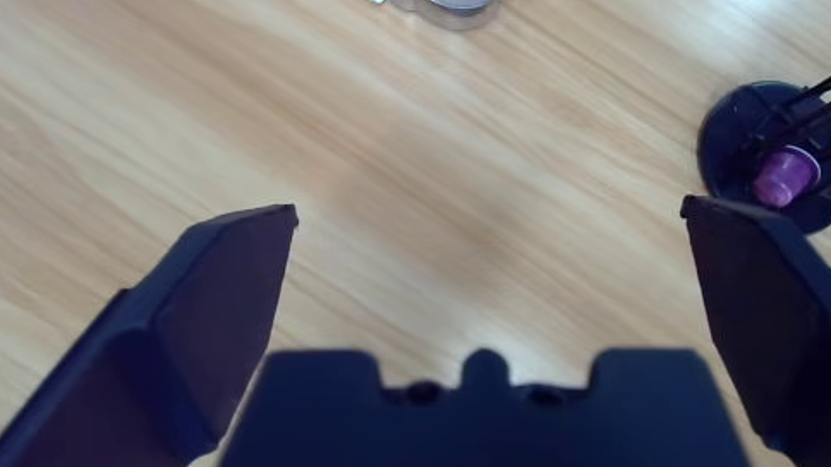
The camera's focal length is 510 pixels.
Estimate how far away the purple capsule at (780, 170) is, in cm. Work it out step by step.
Real size ≈ 3.2 cm
Edge pixels: (769, 155), (800, 197)
Size in pixels = sqrt((800 - 769)^2 + (197 - 155)^2) = 52 px
Distance = focal length * real size / size in pixels = 510 * 3.2 / 52 = 31.4 cm
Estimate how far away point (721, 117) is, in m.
0.347
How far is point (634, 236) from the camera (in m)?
0.335
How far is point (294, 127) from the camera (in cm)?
32.3
